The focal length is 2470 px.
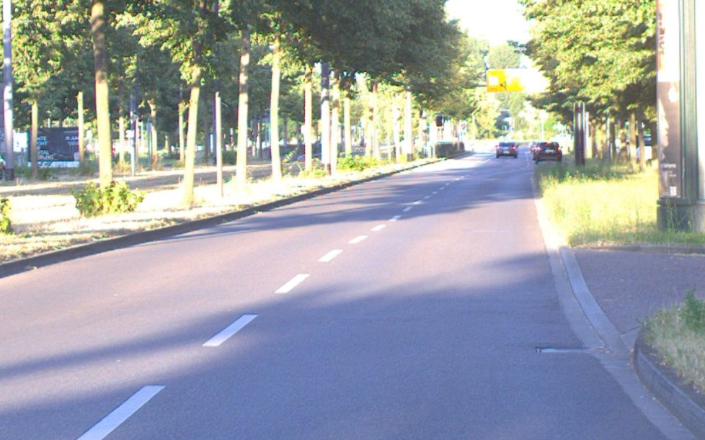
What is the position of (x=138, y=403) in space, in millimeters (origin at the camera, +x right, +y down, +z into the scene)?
(-1225, 1044, 14146)

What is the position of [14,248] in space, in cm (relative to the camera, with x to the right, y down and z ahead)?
(-386, 32, 2811)

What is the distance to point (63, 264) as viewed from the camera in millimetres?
28473

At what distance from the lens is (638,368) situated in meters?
16.8

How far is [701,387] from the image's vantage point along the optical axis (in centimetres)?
1392

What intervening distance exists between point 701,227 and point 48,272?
12.2 metres

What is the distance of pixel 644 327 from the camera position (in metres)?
19.7

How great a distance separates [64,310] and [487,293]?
15.6 ft

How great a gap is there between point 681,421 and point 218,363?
13.9ft

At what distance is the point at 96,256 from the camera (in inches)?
1202

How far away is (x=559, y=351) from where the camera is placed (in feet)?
59.8

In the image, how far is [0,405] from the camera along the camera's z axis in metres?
13.9

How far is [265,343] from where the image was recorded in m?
18.4

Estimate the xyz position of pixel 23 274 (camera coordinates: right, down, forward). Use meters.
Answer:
(-3.54, 0.58, 26.51)

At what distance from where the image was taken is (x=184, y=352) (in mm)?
17602
